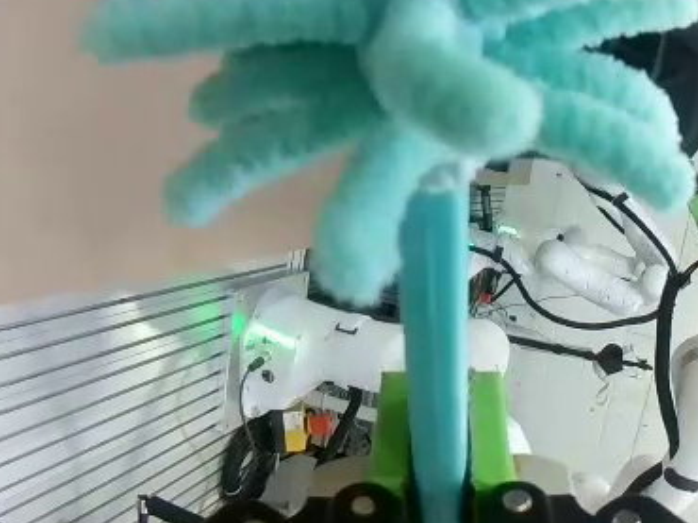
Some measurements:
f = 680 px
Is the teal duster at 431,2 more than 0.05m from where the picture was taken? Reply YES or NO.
YES
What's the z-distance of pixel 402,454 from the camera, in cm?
Roughly 11.8cm from the viewpoint.
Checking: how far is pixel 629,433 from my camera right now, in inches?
Maybe 130.4in.
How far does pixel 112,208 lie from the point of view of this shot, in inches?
The camera is 21.5in from pixel 112,208.
